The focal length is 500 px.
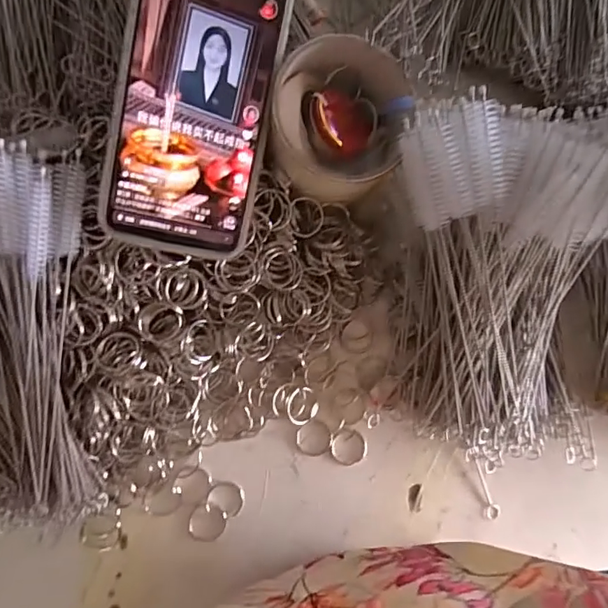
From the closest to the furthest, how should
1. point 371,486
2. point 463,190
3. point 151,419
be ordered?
point 463,190 < point 151,419 < point 371,486

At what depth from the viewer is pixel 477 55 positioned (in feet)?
1.10

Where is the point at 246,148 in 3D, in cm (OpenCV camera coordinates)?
(-3.2, -8.6, 27.4)

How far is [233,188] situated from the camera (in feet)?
0.91

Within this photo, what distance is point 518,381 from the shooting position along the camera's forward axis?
319 mm

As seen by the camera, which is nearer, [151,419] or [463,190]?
[463,190]

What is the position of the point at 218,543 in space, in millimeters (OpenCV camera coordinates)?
(-56, 158, 326)

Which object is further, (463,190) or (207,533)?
(207,533)

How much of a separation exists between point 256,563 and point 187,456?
0.282 feet

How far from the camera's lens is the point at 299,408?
335 mm

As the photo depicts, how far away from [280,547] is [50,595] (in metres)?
0.15

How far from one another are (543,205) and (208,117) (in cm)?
18.6

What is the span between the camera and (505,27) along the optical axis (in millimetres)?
329

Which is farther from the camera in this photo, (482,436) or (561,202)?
(482,436)

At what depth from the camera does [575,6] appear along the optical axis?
0.33m

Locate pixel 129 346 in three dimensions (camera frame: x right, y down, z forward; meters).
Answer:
(-0.106, 0.026, 0.300)

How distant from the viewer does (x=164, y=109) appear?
0.26 meters

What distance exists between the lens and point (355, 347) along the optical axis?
346 millimetres

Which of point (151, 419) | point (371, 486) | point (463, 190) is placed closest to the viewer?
point (463, 190)

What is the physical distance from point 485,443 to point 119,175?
0.905ft

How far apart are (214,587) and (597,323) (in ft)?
1.04

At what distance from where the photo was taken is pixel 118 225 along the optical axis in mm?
263

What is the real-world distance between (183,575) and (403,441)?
17.0 centimetres
